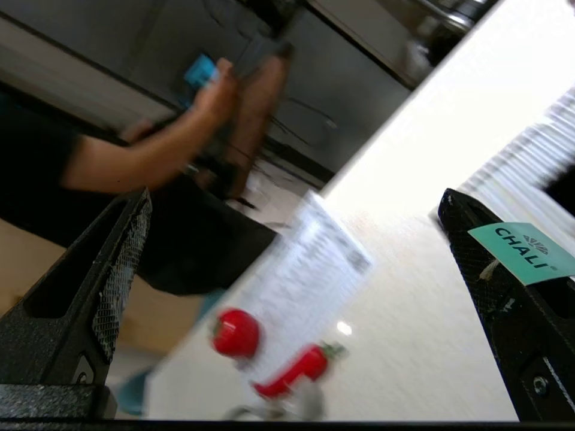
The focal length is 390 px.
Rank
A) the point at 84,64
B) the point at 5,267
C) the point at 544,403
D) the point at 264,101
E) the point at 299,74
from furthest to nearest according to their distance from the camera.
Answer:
1. the point at 5,267
2. the point at 299,74
3. the point at 84,64
4. the point at 264,101
5. the point at 544,403

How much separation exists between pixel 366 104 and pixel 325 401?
1650 millimetres

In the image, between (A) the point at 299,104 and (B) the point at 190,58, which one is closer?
(B) the point at 190,58

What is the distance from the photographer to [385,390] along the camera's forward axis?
40.0 cm

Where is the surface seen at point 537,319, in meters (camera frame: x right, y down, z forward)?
(0.051, 0.022, 0.083)

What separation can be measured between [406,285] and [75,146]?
63.2 centimetres

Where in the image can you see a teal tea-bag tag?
(530, 254)

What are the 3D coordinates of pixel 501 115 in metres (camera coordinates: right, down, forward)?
(0.224, -0.105, 0.421)

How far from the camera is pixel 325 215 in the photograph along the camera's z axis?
1.975 ft

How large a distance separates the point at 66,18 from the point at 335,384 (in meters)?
1.492

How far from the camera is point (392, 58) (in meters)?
1.786

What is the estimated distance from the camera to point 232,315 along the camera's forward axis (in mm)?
600

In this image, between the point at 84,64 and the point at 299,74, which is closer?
the point at 84,64

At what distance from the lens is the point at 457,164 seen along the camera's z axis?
0.441 metres

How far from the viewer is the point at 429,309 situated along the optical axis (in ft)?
1.310

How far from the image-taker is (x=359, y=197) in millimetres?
553

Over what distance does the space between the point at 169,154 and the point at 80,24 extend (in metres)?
0.944

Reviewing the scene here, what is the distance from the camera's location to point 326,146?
1.990 metres
